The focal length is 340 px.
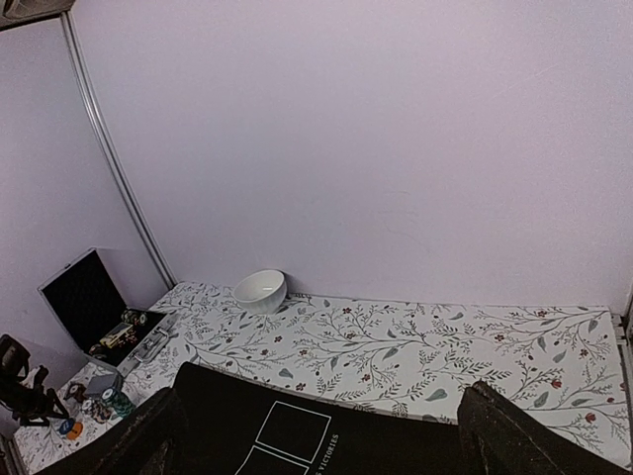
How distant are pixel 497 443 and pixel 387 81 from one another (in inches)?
18.20

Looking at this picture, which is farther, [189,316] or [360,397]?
[189,316]

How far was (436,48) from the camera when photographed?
1.260 feet

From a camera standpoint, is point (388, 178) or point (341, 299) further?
point (341, 299)

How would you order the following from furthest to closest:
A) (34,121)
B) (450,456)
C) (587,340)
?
(34,121) > (587,340) > (450,456)

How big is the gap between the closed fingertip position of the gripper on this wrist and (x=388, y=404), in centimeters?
39.7

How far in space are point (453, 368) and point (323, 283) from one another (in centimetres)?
33.1

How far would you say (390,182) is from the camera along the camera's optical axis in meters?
0.518

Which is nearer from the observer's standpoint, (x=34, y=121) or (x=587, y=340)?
(x=587, y=340)

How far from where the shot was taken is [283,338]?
2.072 ft

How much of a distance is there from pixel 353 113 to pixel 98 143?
77.3cm

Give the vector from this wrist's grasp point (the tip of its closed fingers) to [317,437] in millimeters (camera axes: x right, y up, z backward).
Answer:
(-2, -220, -305)

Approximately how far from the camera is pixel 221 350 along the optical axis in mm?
649

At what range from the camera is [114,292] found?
2.700 feet

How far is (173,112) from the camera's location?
2.176 feet

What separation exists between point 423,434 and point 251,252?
1.770 ft

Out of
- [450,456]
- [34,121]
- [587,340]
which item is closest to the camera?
[450,456]

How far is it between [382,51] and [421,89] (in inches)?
3.04

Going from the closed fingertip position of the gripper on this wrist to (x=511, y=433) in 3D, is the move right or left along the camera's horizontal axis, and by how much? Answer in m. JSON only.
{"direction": "right", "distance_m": 0.046}

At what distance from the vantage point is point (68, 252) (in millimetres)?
745

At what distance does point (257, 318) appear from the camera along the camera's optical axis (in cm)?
71.7

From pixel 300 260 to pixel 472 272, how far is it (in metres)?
0.344

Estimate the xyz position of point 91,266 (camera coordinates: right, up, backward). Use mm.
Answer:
(-610, -84, -765)

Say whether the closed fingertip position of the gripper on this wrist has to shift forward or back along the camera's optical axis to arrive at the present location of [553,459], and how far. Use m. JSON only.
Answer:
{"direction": "back", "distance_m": 0.046}

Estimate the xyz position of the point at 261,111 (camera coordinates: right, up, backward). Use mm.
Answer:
(-100, 218, -561)

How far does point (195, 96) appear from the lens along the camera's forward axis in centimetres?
61.4

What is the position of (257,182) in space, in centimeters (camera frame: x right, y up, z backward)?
(-11.9, 10.3, -64.9)
